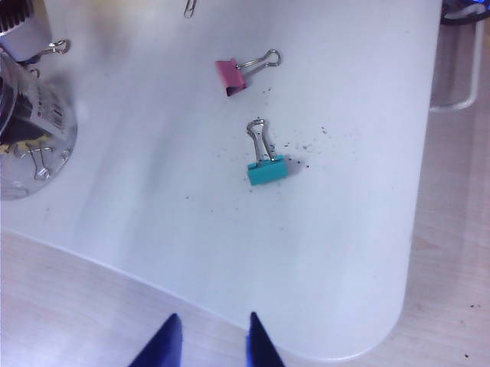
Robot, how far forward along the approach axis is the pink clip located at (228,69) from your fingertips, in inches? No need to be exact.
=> The gripper's remaining advance to be level with the pink clip located at (228,69) is 8 in.
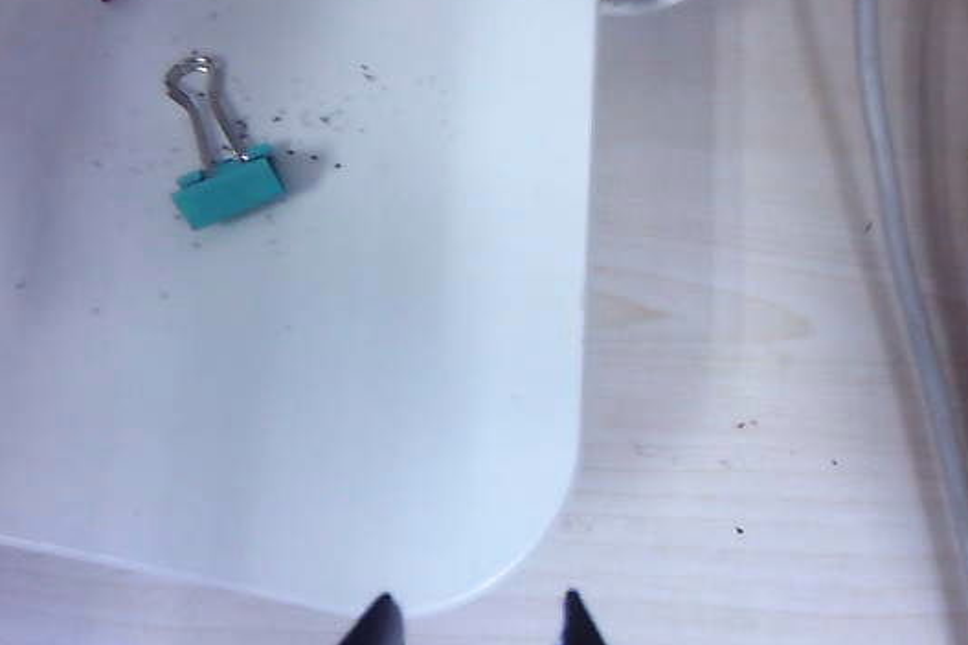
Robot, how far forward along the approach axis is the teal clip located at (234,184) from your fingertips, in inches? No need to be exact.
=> The gripper's remaining advance to be level with the teal clip located at (234,184) is 5 in.
